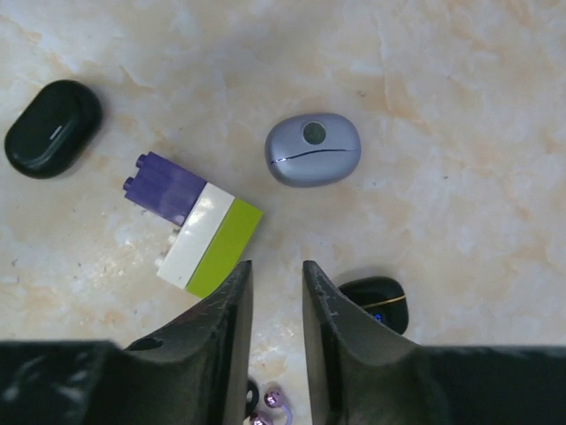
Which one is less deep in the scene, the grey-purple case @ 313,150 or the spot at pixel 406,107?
Pretty sure it's the grey-purple case @ 313,150.
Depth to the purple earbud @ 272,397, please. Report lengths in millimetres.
About 257 millimetres.
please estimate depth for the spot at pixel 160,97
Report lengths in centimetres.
About 26.1 centimetres from the camera.
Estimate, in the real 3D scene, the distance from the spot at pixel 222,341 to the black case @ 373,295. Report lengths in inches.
My estimate is 7.5 inches.
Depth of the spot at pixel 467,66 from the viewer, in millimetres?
It's 285 millimetres away.
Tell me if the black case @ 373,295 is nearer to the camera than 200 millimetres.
Nope
